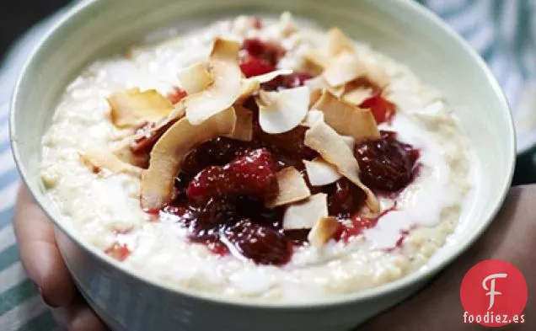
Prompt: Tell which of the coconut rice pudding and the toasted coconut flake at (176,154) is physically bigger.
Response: The coconut rice pudding.

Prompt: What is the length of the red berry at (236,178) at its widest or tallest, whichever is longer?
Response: 2.5 centimeters.

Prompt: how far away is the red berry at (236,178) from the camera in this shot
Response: 30.4 centimeters.

